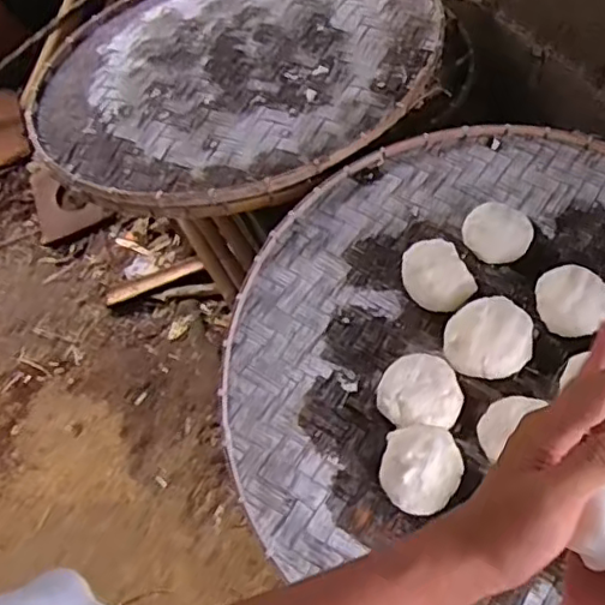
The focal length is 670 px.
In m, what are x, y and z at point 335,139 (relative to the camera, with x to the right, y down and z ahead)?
(0.050, -0.238, 0.964)

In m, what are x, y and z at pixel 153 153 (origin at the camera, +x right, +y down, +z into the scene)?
(-0.221, -0.228, 1.034)

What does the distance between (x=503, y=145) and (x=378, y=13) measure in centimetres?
35.5

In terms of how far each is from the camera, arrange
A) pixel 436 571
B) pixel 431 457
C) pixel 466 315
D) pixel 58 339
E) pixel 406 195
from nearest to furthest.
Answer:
pixel 436 571, pixel 431 457, pixel 466 315, pixel 406 195, pixel 58 339

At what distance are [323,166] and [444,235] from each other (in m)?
0.200

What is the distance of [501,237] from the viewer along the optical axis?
84.3 cm

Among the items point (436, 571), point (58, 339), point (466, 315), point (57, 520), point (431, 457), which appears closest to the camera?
point (436, 571)

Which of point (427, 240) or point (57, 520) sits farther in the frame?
point (57, 520)

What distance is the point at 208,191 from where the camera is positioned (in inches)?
37.01

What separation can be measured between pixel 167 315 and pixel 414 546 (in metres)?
1.332

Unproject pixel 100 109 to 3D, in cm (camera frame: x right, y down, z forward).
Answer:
(-31.8, -31.1, 110.4)

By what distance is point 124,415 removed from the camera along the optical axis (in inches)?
60.56

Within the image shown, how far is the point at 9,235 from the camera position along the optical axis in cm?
179.9

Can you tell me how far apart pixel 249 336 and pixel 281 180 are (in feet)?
0.771

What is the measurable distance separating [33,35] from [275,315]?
54.82 inches

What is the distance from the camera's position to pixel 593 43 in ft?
3.070

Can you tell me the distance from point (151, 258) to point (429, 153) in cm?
96.9

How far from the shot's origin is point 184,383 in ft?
5.081

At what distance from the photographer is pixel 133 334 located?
5.348 ft

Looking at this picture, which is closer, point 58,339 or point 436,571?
point 436,571

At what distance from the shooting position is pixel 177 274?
168.0cm

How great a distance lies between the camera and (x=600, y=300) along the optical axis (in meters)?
0.785

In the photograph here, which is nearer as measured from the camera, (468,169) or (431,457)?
(431,457)
